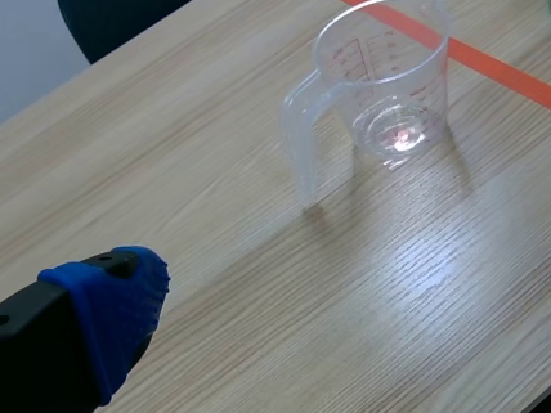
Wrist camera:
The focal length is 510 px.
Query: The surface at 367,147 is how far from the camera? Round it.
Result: 38cm
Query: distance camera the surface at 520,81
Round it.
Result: 39cm
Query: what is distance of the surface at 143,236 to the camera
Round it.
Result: 43cm
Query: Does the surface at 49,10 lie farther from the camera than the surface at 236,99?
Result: yes
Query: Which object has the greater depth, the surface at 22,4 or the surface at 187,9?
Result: the surface at 22,4
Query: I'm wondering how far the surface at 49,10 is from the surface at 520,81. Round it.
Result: 96cm
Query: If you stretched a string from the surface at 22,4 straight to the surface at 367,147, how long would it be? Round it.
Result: 86cm
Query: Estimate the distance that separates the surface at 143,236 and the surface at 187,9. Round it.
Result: 34cm
